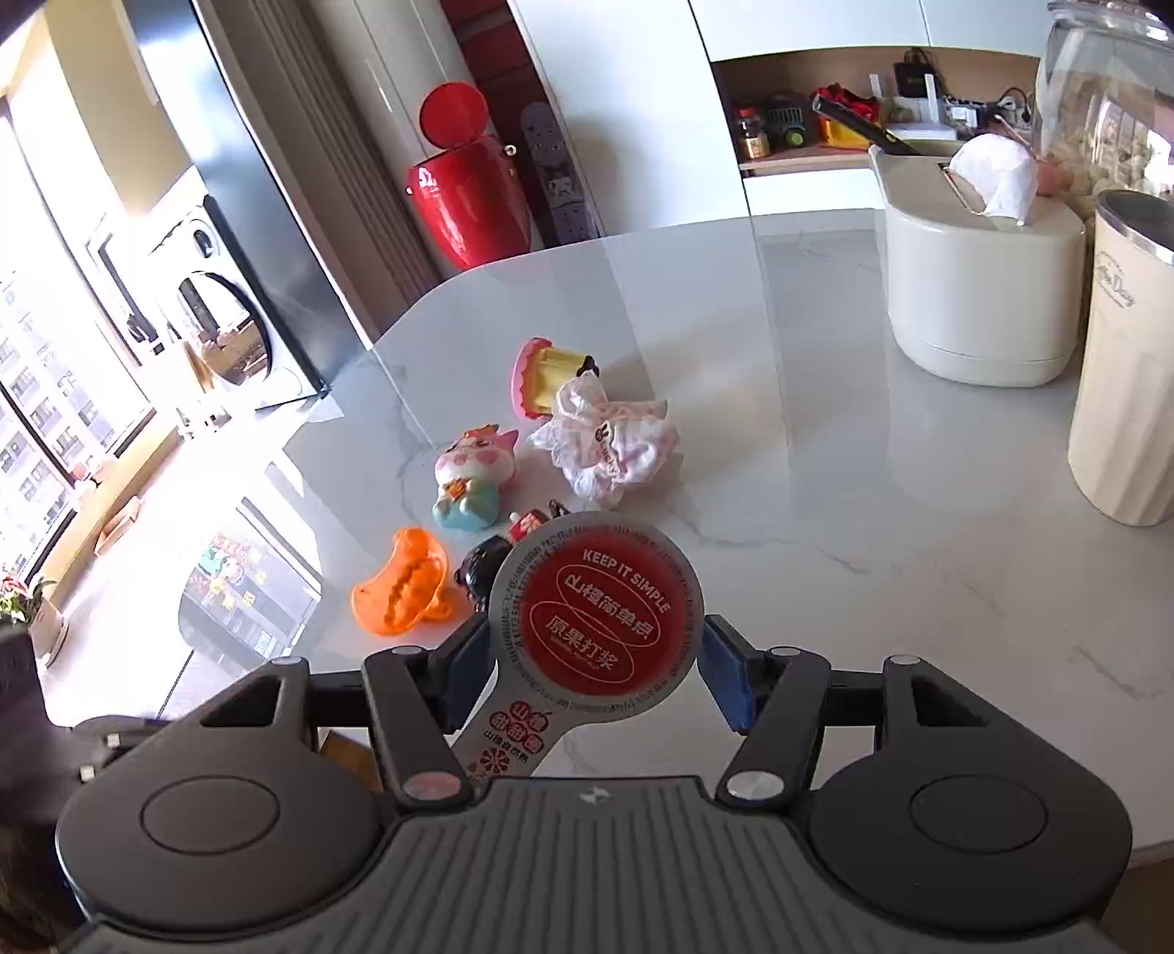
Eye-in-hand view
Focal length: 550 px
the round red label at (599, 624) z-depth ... 0.11 metres
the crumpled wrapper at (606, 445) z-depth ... 0.27 metres
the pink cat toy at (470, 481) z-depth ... 0.30 metres
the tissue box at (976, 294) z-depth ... 0.21 metres
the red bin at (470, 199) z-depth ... 1.15 metres
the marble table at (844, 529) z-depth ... 0.22 metres
